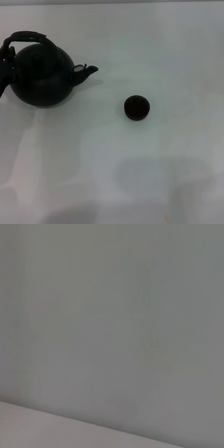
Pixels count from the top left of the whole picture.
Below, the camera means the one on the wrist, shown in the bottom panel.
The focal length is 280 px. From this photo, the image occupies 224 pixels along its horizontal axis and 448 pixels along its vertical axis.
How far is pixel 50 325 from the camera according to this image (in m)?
0.363

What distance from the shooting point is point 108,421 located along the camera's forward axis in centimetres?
38.7

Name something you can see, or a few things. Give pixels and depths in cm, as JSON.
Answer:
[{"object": "pale wall", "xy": [121, 317], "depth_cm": 33.2}]

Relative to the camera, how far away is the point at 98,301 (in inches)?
13.12

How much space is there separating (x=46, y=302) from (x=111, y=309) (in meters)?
0.085

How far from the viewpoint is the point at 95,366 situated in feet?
1.198

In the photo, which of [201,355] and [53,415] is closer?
[201,355]

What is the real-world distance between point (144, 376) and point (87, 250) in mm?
164

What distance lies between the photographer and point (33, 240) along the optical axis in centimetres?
33.2

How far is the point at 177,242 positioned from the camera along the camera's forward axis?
28.8cm

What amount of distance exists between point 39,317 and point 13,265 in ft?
0.225

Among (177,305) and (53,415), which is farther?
(53,415)

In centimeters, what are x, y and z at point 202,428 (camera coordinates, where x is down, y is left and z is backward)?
(11.5, -11.3, -34.9)

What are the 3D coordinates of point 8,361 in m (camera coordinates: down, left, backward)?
(0.036, 0.143, -0.402)

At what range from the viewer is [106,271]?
0.319m

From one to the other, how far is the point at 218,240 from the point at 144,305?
0.326ft

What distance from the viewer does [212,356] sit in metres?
0.317
